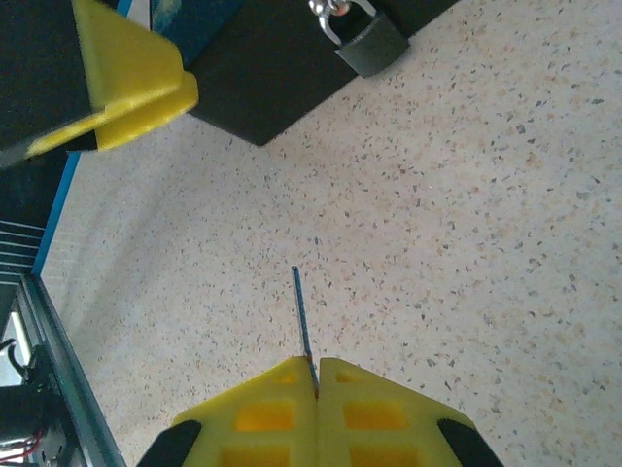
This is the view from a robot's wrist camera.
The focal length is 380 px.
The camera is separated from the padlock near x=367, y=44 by 0.20 metres.
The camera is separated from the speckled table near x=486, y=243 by 0.17 metres.
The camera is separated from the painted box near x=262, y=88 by 0.23 metres.
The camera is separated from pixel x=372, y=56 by 0.21 metres.
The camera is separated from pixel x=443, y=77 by 0.20 metres.
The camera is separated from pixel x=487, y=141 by 0.18 metres.
